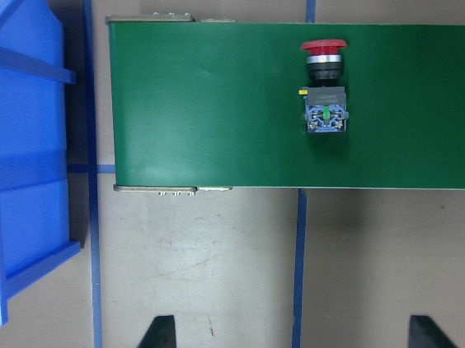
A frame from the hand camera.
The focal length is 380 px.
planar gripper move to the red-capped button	Right by 0.04 m, then up by 0.16 m.
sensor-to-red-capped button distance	0.34 m.
